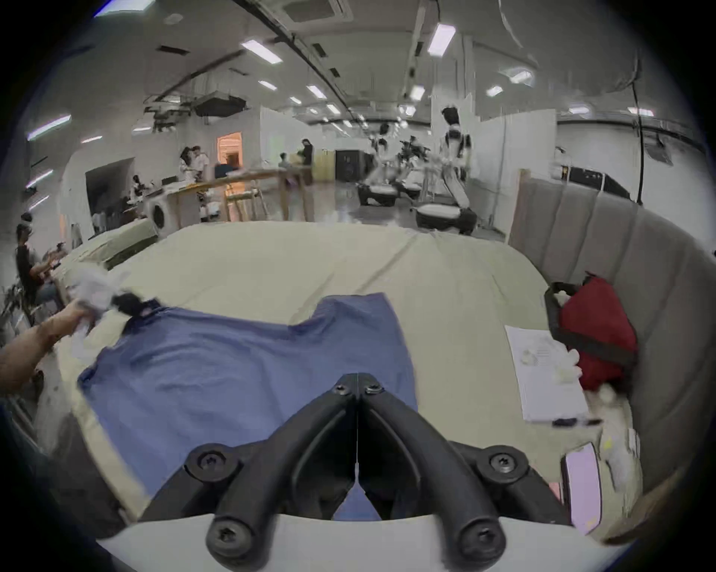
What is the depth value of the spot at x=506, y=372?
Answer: The distance from the camera to the spot at x=506, y=372 comes out to 278 mm.
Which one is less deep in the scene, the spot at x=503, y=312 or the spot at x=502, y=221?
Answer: Between the spot at x=502, y=221 and the spot at x=503, y=312, the nearer to the camera turns out to be the spot at x=503, y=312.
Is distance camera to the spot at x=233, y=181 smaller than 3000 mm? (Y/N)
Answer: Y
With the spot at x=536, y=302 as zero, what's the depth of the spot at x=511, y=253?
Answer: From the camera, the spot at x=511, y=253 is more distant than the spot at x=536, y=302 by 269 mm.
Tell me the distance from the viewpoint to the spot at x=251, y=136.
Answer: Looking through the camera, the spot at x=251, y=136 is about 5147 mm away.
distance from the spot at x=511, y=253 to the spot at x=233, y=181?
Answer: The straight-line distance between the spot at x=511, y=253 and the spot at x=233, y=181 is 2208 mm.
